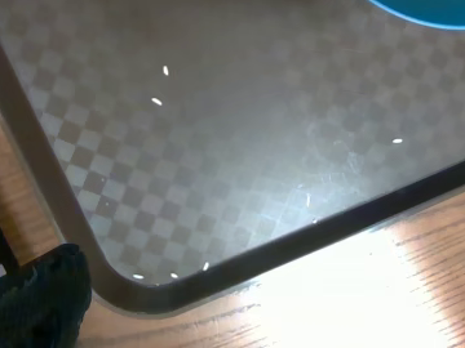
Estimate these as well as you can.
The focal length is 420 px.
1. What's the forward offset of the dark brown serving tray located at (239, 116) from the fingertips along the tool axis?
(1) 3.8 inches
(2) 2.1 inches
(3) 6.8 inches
3
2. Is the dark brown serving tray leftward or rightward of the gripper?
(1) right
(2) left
2
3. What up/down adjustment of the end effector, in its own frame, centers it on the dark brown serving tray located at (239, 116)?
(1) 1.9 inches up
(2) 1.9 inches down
2
